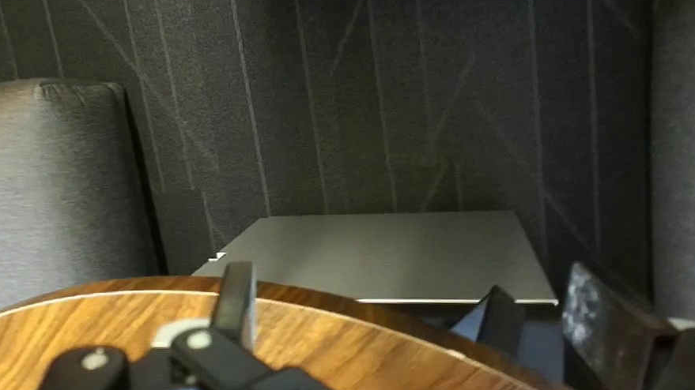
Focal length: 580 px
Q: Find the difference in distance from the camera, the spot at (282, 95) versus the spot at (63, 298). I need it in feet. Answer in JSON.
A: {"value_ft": 3.2}
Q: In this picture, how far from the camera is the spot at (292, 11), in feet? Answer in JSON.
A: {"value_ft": 4.1}
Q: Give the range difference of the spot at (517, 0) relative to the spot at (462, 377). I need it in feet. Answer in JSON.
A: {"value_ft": 3.0}
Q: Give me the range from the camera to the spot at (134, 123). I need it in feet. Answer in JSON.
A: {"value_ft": 4.6}
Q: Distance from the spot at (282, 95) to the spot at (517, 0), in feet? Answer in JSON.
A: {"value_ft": 1.7}
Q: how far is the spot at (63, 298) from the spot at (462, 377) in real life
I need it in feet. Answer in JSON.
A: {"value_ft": 0.7}
